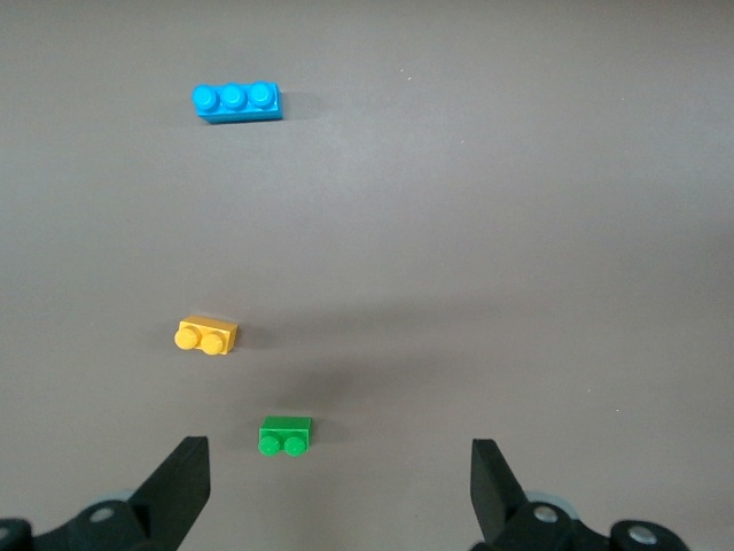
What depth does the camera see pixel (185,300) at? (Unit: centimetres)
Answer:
57.9 centimetres.
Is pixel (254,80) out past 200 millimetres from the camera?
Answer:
Yes.
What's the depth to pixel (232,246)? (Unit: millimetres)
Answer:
573 millimetres.
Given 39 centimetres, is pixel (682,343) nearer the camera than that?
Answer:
No.
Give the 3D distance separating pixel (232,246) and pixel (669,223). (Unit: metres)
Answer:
0.581 metres.
